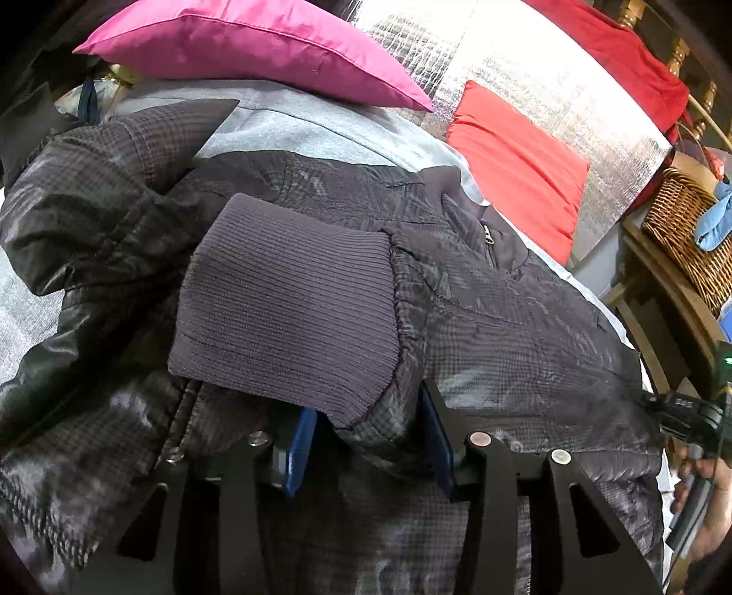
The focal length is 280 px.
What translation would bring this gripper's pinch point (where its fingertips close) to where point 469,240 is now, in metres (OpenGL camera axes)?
(0.091, 0.097, -0.095)

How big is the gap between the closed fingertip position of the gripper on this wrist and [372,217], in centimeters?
11.1

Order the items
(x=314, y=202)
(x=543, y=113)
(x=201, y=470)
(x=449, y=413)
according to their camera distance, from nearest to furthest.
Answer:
(x=201, y=470) → (x=449, y=413) → (x=314, y=202) → (x=543, y=113)

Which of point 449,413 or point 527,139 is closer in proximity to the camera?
point 449,413

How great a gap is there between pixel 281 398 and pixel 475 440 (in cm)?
6.0

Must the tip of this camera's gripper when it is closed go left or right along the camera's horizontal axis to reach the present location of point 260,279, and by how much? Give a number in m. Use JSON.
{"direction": "left", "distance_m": 0.034}

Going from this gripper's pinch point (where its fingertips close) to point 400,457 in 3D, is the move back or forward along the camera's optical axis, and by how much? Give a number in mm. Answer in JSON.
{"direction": "back", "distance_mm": 40}

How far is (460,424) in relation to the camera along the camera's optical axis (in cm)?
8.0

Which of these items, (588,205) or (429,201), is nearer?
(429,201)

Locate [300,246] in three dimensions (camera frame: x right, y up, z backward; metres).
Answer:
(-0.023, 0.024, -0.100)

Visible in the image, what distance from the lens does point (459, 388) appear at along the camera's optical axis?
0.411ft

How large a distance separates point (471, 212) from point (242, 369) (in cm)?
28.9

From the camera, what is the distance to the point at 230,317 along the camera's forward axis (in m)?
0.083

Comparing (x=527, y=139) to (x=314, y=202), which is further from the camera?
(x=527, y=139)

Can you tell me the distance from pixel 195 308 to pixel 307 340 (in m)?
0.038

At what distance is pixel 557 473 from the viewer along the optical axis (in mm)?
53

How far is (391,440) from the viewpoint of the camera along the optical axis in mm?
91

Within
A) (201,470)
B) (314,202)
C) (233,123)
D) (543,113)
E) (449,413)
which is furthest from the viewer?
(543,113)

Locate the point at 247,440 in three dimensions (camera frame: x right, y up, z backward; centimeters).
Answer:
(-3.4, -3.7, -7.2)

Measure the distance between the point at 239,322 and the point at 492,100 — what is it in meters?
0.808

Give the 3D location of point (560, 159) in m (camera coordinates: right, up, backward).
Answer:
(0.517, 0.407, -0.528)

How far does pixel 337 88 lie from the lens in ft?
0.790

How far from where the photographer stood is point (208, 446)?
0.250 feet

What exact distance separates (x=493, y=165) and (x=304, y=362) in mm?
643

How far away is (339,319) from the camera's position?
9.4 cm

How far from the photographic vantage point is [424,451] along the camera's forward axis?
0.307ft

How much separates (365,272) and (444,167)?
0.275 m
